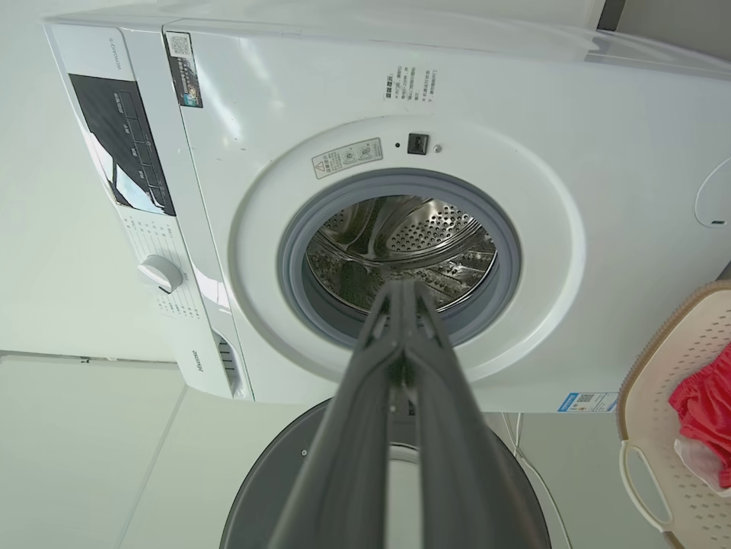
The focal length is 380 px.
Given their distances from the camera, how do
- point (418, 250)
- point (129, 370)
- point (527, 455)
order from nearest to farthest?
point (418, 250) < point (527, 455) < point (129, 370)

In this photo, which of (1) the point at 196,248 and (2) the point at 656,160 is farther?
(1) the point at 196,248

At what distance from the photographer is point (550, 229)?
474 millimetres

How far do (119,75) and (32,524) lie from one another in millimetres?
1409

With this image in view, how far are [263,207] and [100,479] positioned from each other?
128.3 centimetres

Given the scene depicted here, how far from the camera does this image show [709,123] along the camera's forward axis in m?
0.363

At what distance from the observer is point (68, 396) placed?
1.496 metres

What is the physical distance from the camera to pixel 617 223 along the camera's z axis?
1.456 ft

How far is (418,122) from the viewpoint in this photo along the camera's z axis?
0.397 metres

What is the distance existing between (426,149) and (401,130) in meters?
0.035

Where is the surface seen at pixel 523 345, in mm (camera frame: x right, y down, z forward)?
(262, 119, 612)

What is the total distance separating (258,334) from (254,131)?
318 millimetres

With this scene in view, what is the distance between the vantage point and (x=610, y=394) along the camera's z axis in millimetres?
681

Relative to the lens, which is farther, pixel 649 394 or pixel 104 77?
pixel 649 394

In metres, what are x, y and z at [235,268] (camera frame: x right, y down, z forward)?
(-0.177, -0.009, 0.530)

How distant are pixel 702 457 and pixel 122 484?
1495 millimetres

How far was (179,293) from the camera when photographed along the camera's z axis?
0.564 m

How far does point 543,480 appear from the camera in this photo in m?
1.073

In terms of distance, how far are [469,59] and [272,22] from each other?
0.645ft

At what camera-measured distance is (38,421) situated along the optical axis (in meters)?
1.414

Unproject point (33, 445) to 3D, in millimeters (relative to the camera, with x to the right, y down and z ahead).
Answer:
(-1138, 586, 1339)

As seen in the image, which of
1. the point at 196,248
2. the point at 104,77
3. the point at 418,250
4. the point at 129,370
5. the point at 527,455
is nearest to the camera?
the point at 104,77

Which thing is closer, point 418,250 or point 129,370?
point 418,250
